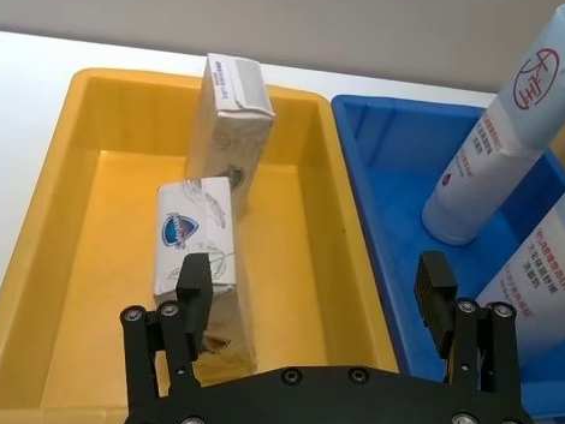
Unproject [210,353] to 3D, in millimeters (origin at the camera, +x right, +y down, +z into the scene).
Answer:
(-36, 71, 237)

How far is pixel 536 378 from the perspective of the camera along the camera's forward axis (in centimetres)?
31.0

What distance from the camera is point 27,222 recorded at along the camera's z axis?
247mm

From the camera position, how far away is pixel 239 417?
0.105 m

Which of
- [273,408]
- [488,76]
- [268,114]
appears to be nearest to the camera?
[273,408]

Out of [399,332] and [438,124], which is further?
[438,124]

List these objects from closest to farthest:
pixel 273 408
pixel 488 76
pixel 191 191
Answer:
pixel 273 408
pixel 191 191
pixel 488 76

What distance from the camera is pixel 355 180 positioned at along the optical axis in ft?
1.014

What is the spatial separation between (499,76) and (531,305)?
390 mm

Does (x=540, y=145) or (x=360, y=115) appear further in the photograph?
(x=360, y=115)

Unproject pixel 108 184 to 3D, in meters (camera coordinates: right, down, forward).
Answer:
(-0.131, -0.021, 0.361)

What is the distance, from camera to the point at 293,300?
32.1cm

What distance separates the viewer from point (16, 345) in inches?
8.40

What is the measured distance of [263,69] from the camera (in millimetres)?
502

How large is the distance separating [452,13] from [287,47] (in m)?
0.175

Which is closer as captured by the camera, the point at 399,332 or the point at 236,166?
the point at 399,332

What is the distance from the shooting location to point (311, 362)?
0.293m

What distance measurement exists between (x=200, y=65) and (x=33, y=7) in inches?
6.11

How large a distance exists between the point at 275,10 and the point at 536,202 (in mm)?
295

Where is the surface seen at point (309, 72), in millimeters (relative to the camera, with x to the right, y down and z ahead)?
(30, -152, 516)

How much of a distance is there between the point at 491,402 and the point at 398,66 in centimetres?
48.1

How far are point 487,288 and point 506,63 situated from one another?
362 millimetres

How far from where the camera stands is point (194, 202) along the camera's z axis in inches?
8.65
